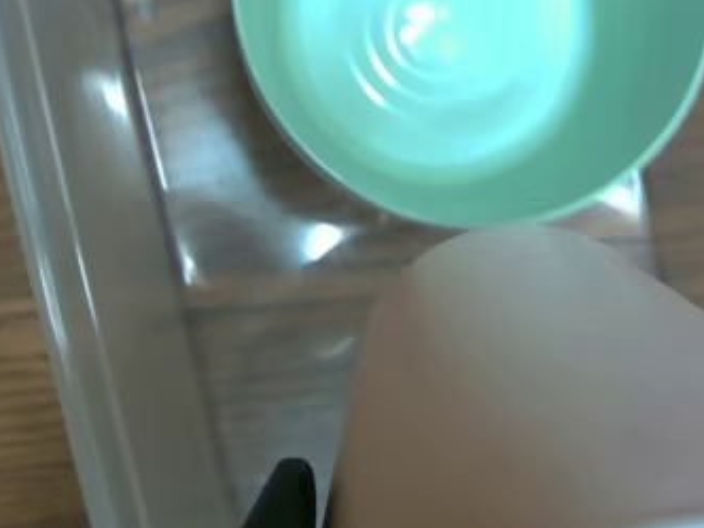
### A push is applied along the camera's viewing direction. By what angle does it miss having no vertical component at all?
About 81°.

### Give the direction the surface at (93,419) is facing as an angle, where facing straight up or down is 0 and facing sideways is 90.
About 0°.

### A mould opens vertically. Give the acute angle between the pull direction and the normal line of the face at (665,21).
About 72°.

